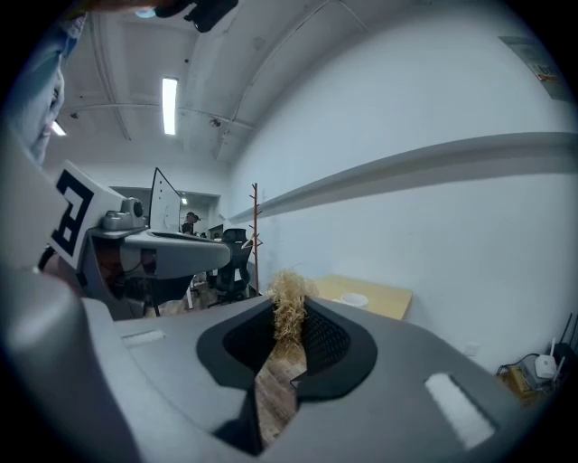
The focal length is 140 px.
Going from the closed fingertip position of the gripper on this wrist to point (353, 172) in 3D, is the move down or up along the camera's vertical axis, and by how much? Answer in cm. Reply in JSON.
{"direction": "up", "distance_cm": 43.0}

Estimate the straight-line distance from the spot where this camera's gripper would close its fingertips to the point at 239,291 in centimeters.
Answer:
176.6

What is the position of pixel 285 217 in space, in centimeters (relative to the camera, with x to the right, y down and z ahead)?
(-5.5, -12.7, 155.5)

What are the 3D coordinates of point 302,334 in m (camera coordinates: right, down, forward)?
(0.009, 0.077, 0.085)

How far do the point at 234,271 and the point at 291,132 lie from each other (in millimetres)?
1715

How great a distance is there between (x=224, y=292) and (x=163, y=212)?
1339 millimetres

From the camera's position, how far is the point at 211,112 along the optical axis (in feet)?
5.576

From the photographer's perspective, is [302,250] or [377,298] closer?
[377,298]

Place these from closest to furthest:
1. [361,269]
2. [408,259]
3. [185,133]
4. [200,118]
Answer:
[408,259], [361,269], [200,118], [185,133]

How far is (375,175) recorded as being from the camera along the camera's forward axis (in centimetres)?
79.4

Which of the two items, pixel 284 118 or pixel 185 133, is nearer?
pixel 284 118

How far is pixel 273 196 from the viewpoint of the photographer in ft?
4.880

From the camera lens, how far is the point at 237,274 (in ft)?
5.379

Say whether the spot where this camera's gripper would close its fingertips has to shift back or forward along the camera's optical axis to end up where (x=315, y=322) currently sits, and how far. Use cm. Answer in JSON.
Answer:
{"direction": "back", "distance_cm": 2.7}

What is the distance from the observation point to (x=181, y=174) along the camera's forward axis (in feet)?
8.552

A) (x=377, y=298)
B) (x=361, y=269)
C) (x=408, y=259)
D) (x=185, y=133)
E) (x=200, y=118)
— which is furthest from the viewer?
(x=185, y=133)

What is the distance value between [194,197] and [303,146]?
419.5 centimetres

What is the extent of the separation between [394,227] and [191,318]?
94.6cm

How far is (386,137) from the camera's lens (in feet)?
1.909

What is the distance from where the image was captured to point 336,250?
3.394ft

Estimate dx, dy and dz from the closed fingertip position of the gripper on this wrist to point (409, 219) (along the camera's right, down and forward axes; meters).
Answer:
(0.693, -0.106, 0.531)

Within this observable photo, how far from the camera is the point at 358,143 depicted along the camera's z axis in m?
0.720

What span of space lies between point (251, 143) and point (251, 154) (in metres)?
0.264

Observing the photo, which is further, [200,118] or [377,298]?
[200,118]

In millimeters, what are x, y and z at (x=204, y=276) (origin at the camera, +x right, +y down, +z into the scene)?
(-1975, 1096, 2730)

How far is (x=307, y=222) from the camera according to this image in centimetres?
128.5

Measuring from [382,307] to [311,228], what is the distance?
0.870 metres
